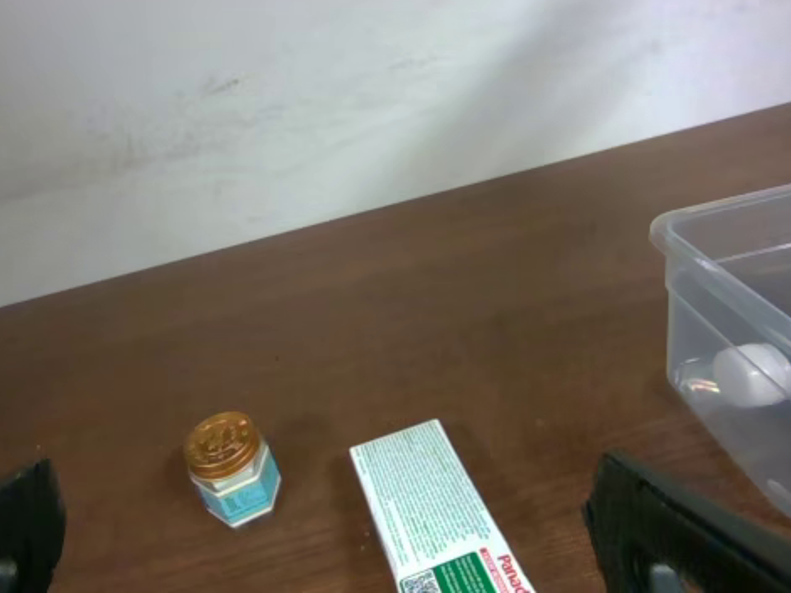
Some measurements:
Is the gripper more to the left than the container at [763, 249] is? yes
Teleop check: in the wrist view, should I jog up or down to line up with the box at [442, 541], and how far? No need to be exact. About 5 inches down.
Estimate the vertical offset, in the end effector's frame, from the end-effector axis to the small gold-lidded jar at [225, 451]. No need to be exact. The up/down move of the end effector in its own frame that lines it up with the small gold-lidded jar at [225, 451] is 5 inches down.
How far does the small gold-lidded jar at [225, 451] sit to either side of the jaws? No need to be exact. Roughly 2 inches to the left.
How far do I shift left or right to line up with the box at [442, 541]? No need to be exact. For the box at [442, 541]: 2 inches to the right.
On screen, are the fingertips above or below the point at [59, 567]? In the 2D image, the fingertips are above the point at [59, 567].
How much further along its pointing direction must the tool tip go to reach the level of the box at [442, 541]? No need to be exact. The box at [442, 541] is 3 inches ahead.
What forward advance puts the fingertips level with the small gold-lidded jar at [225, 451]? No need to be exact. About 6 inches.
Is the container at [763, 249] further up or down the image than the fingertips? In the image, the container at [763, 249] appears further up.
